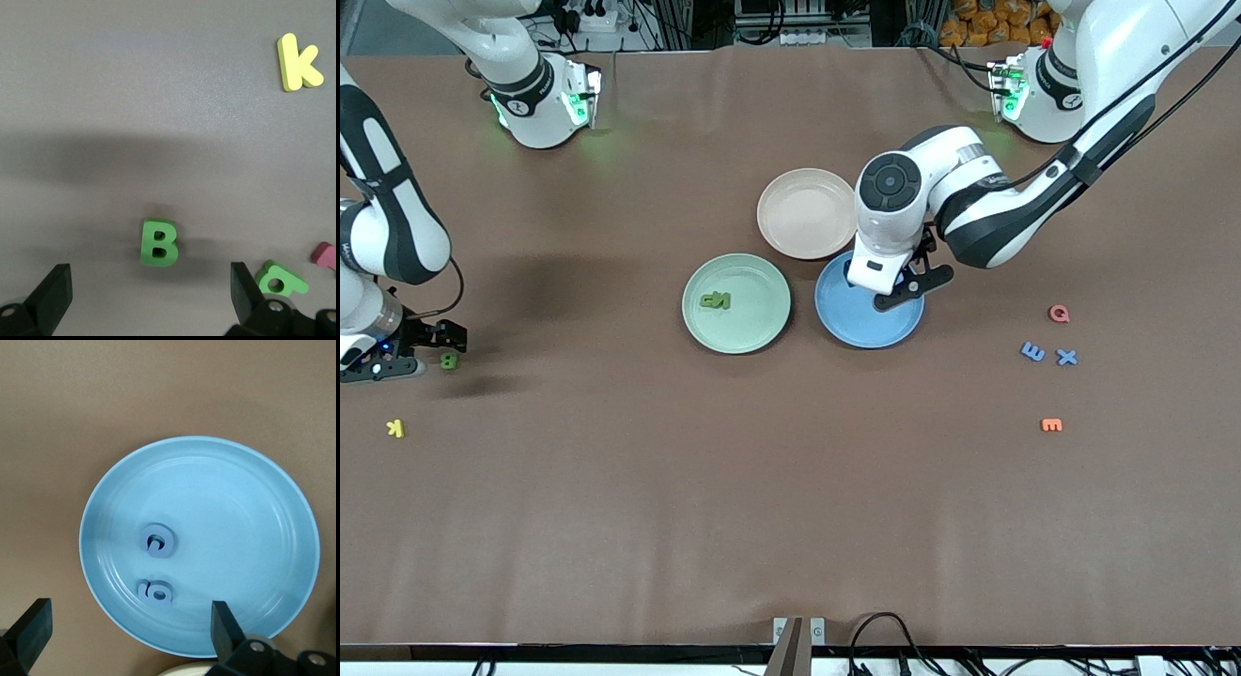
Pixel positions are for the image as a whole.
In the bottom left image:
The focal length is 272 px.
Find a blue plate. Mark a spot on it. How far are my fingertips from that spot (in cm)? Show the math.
Where the fingertips would meet: at (132, 613), depth ≈ 16.4 cm
Blue plate: at (238, 516), depth ≈ 23.1 cm
Forward = object depth - fingertip depth = 23.1 - 16.4 = 6.7 cm
Right of the fingertips ≈ 8.7 cm
Down from the fingertips ≈ -5.8 cm
Total distance = √(forward² + right² + down²) = √(6.7² + 8.7² + (-5.8)²) = 12.4 cm
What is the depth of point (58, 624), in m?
0.302
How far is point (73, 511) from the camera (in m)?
0.265
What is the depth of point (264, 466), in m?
0.201
